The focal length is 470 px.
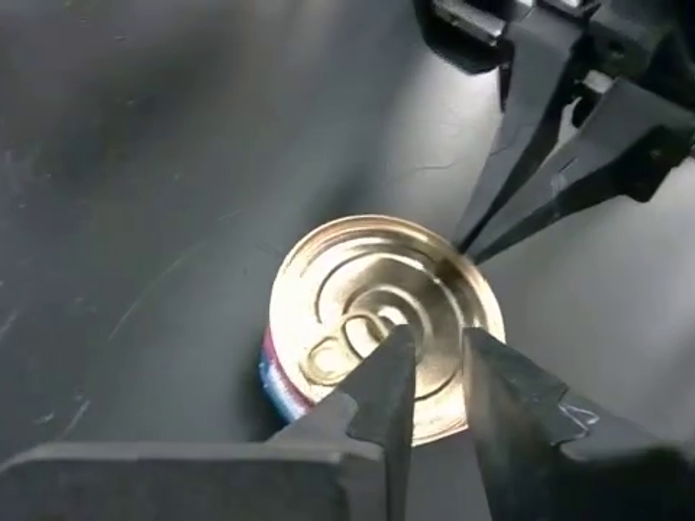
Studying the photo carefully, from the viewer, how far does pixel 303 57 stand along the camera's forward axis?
283 millimetres

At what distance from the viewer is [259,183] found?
22.6 centimetres

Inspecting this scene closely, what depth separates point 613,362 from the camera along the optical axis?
0.235 meters

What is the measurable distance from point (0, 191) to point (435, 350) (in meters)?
0.170

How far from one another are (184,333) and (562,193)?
14.2 cm

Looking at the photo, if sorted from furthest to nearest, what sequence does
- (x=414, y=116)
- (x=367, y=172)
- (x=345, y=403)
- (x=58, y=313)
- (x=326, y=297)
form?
1. (x=414, y=116)
2. (x=367, y=172)
3. (x=58, y=313)
4. (x=326, y=297)
5. (x=345, y=403)

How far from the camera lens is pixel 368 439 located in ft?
0.191

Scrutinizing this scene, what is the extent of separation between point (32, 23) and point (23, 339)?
158 mm

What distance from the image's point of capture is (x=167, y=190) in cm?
20.9

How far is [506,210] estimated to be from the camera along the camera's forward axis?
15.4cm

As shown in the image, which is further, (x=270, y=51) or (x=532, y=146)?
(x=270, y=51)

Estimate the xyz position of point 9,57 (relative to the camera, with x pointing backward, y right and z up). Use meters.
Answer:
(-0.220, -0.146, 0.089)

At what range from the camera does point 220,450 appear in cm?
3.6

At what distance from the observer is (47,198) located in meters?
0.191

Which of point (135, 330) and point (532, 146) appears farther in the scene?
point (135, 330)

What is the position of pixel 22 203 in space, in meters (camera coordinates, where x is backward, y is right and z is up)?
(-0.187, -0.120, 0.021)

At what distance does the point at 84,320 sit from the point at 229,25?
190mm
